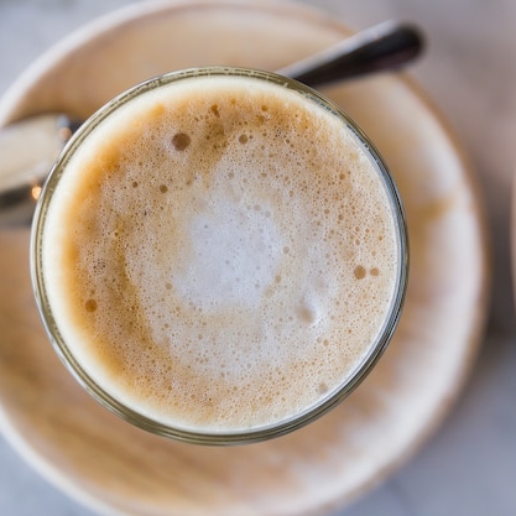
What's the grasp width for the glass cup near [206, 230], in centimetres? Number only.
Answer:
8.5
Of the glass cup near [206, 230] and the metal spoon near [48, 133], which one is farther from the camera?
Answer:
metal spoon
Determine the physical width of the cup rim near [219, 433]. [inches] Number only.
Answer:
3.3
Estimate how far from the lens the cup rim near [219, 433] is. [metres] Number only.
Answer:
0.289
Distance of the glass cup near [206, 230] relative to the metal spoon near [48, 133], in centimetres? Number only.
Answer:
7.5
